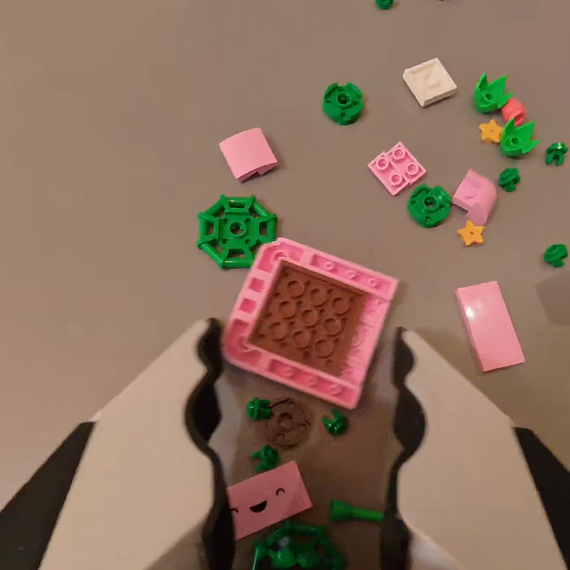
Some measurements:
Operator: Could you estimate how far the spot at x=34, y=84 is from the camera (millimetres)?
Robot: 193 mm.
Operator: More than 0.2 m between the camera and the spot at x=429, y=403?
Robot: Nope.
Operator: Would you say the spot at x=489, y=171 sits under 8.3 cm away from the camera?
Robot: Nope.
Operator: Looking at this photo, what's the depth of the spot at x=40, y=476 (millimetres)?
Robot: 77 mm.
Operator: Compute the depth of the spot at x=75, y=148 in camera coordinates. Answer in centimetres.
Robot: 18.3 cm.
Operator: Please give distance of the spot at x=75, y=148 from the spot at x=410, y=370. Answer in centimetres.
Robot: 14.8 cm.
